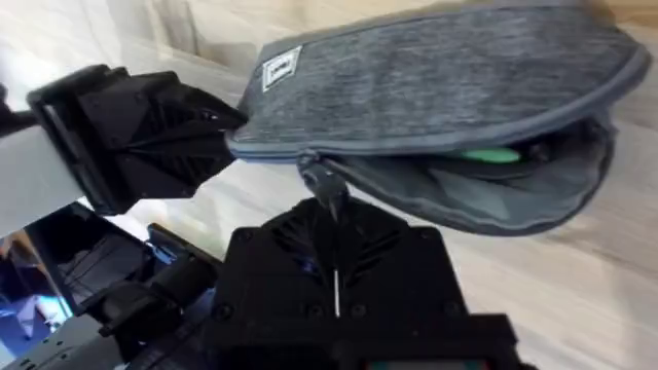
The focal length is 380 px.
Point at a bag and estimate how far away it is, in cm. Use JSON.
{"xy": [444, 106], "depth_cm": 16.5}
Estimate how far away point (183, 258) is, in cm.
52.4
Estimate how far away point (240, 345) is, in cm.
9.4
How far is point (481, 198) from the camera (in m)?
0.18
